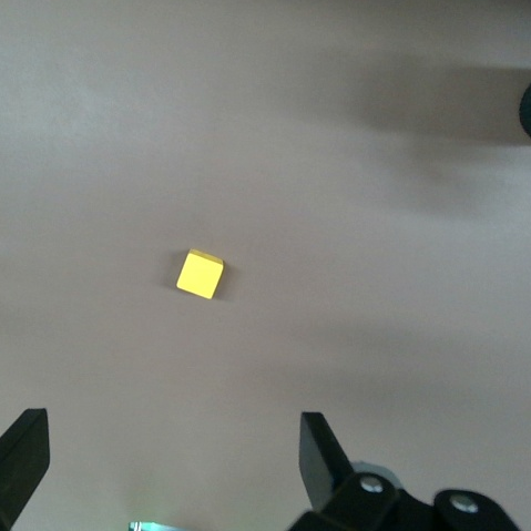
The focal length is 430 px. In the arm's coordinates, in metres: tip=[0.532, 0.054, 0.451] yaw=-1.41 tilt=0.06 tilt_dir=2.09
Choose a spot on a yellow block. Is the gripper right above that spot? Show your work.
Yellow block: at (202, 269)
Where the gripper would land: (213, 269)
Error right in the picture ≈ -0.014 m
Error up in the picture ≈ 0.000 m
Picture right, in the arm's axes = (cos(yaw), sin(yaw)) = (cos(-1.41), sin(-1.41)) = (0.160, -0.987)
Picture up, in the arm's axes = (-sin(yaw), cos(yaw)) = (0.987, 0.160)
Move = error right · picture right + error up · picture up = -0.014 · (0.160, -0.987) + 0.000 · (0.987, 0.160) = (-0.002, 0.014) m
Target = tip + move = (0.532, 0.054) + (-0.002, 0.014) = (0.530, 0.068) m
Length of the move = √((-0.002)² + 0.014²) = 0.014 m
Lined up (within 0.02 m)? 0.014 < 0.02, so yes
